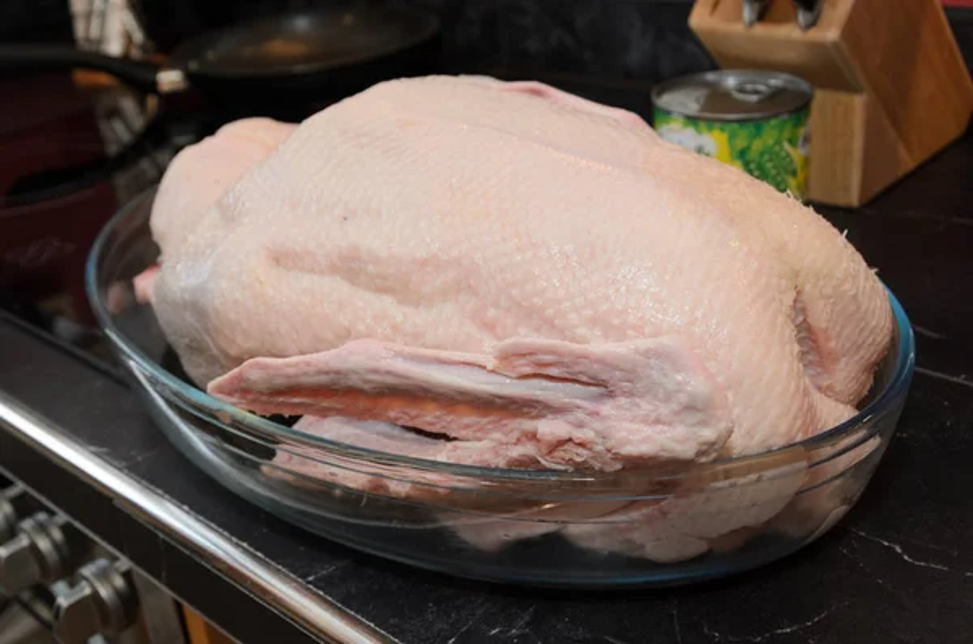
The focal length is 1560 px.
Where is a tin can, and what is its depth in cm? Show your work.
Location: (741, 122)
Opposite edges: (652, 91), (806, 145)
Apparent size = √((806 − 652)² + (145 − 91)²) = 163 px
Actual size ≈ 9.7 cm
Depth = focal length × actual size ÷ apparent size = 1560 × 9.7 ÷ 163 = 92.8 cm
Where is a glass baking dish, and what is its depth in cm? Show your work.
Location: (501, 502)
Opposite edges: (145, 404), (826, 528)
Apparent size = √((826 − 145)² + (528 − 404)²) = 692 px
Actual size ≈ 28.1 cm
Depth = focal length × actual size ÷ apparent size = 1560 × 28.1 ÷ 692 = 63.3 cm
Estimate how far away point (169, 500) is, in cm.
72.6
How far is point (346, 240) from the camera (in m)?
0.671
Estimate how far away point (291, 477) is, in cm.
67.1
